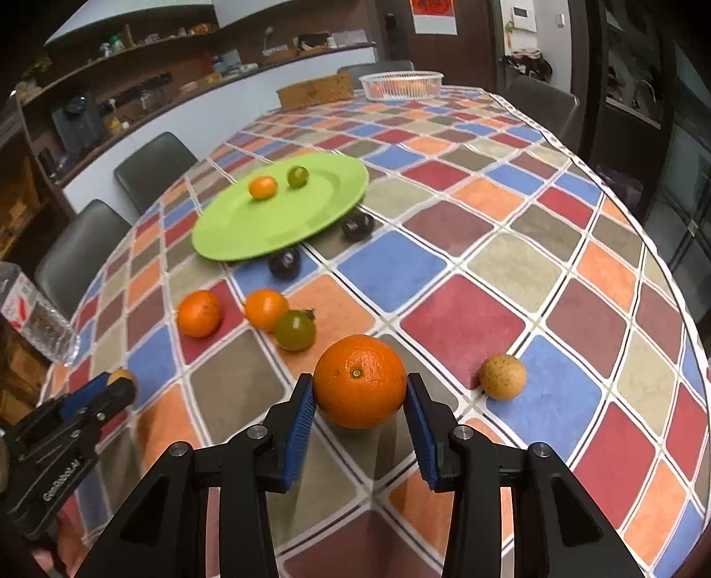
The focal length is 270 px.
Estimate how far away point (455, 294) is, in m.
0.186
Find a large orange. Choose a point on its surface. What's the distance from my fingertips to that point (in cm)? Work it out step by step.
Where the fingertips would meet: at (361, 381), depth: about 12.9 cm
Large orange: at (361, 380), depth: about 10.0 cm
Forward = object depth - fingertip depth = 10.0 - 12.9 = -2.9 cm
Right of the fingertips: about -0.1 cm
Down from the fingertips: about -0.9 cm
Total distance = sqrt(forward^2 + right^2 + down^2) = sqrt((-2.9)^2 + (-0.1)^2 + (-0.9)^2) = 3.0 cm
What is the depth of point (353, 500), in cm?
11.7
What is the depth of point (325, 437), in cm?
14.1
